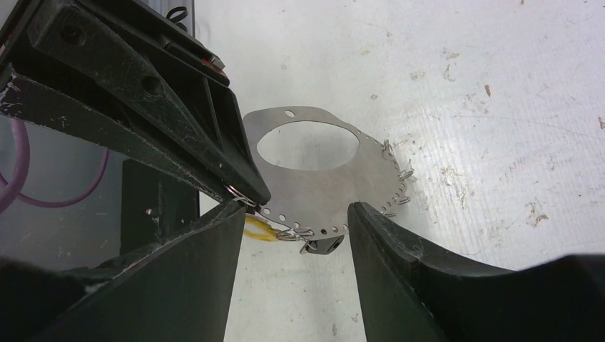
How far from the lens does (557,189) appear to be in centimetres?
26.0

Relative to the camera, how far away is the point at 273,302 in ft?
1.09

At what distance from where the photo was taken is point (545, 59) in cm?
28.6

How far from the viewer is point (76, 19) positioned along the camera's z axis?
11.4 centimetres

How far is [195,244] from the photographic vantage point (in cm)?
8.9

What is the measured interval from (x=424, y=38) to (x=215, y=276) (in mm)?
334

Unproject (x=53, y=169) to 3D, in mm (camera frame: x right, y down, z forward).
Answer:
(-422, -2, 524)

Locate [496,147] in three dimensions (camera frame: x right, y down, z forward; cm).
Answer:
(18.2, -2.2, 28.5)

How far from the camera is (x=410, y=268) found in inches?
2.73

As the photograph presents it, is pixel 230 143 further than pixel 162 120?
Yes

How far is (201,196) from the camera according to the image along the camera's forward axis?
1.311 ft

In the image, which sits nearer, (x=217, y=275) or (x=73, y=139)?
(x=217, y=275)

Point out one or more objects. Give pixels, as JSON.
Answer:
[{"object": "yellow key", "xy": [260, 229]}, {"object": "keyring", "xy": [321, 192]}, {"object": "dark-headed key", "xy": [322, 246]}]

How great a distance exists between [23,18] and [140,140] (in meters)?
0.06

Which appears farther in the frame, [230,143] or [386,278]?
[230,143]

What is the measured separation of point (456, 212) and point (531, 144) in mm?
89

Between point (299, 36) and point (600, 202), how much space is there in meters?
0.35

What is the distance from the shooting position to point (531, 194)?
266 millimetres
